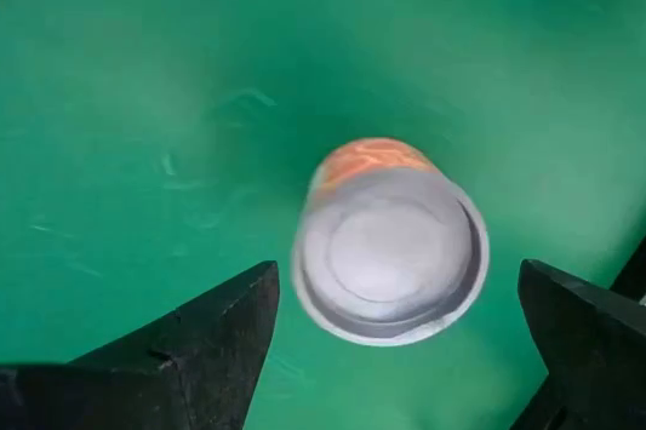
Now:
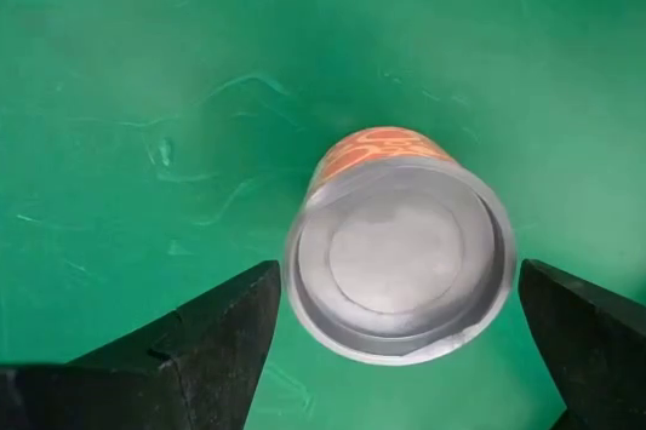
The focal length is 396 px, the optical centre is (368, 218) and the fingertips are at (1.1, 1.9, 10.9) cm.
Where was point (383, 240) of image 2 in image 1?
[376, 239]
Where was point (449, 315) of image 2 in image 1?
[432, 303]
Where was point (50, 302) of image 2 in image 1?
[60, 304]
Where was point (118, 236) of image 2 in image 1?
[125, 241]
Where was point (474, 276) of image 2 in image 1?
[454, 269]
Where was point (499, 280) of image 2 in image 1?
[476, 272]
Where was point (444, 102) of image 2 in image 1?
[424, 111]
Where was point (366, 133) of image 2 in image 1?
[362, 144]
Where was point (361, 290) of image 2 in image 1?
[357, 281]
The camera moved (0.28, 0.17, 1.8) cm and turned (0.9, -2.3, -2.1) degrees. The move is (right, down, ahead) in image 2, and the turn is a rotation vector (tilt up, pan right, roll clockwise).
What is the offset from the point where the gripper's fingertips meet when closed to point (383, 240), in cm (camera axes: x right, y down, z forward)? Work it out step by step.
In image 1: (376, 239)
Lens distortion: small
Without the rotation = (376, 239) rotated by (-0.9, 2.3, 2.1) degrees = (391, 246)
Parallax in x = 391 − 383 = 8 px, too small to triangulate
Depth by eye ≈ 11.4 cm
Right of the camera = (x − centre x) × depth ÷ focal length = (383 − 368) × 11.4 ÷ 396 = 0.4 cm
Down from the camera = (y − centre y) × depth ÷ focal length = (240 − 218) × 11.4 ÷ 396 = 0.6 cm
Offset = (right, down, depth) − fingertips = (0.4, 0.6, 11.4) − (1.1, 1.9, 10.9) = (-0.7, -1.3, 0.5) cm
Between the fingers? maybe
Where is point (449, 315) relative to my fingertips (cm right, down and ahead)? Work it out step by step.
In image 1: (432, 303)
Lens distortion: small
Without the rotation = (432, 303) rotated by (-0.9, 2.3, 2.1) degrees = (445, 313)
Parallax in x = 445 − 449 = -4 px, too small to triangulate
Depth by eye ≈ 11.9 cm
Right of the camera = (x − centre x) × depth ÷ focal length = (449 − 368) × 11.9 ÷ 396 = 2.4 cm
Down from the camera = (y − centre y) × depth ÷ focal length = (315 − 218) × 11.9 ÷ 396 = 2.9 cm
Offset = (right, down, depth) − fingertips = (2.4, 2.9, 11.9) − (1.1, 1.9, 10.9) = (1.3, 1.0, 1.0) cm
Between the fingers? maybe
